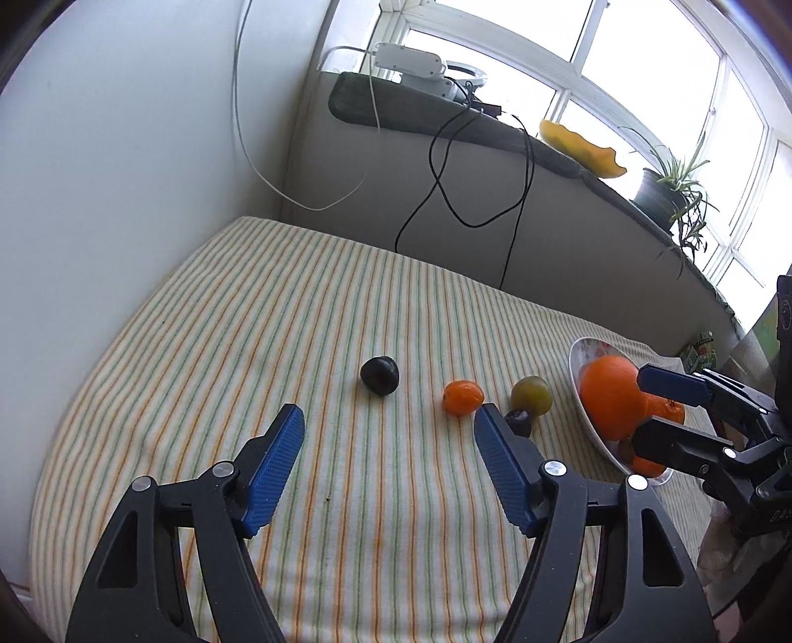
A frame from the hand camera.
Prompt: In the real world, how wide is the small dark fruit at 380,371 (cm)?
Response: 2.4 cm wide.

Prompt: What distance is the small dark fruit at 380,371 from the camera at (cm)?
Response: It's about 19.0 cm away.

